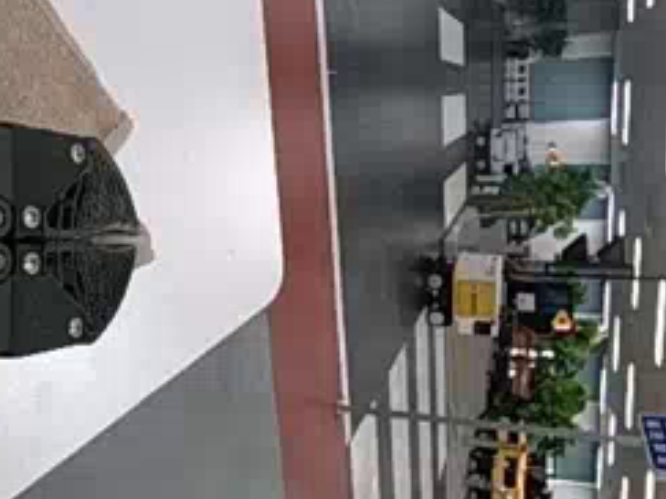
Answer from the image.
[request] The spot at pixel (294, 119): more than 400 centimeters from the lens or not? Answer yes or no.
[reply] no
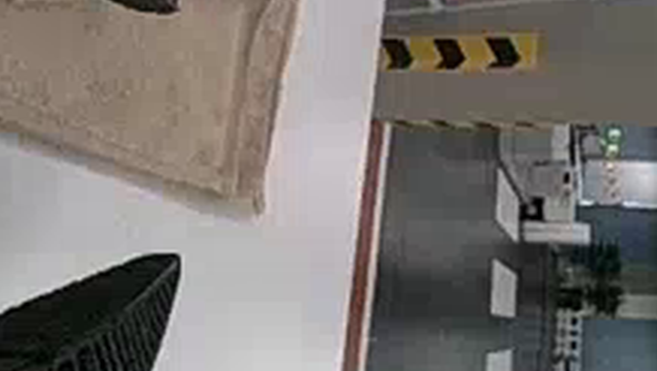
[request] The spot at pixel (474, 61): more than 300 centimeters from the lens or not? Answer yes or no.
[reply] no
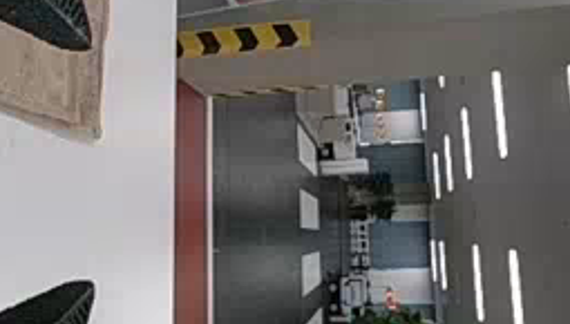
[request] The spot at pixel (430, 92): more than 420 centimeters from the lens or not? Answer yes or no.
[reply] yes
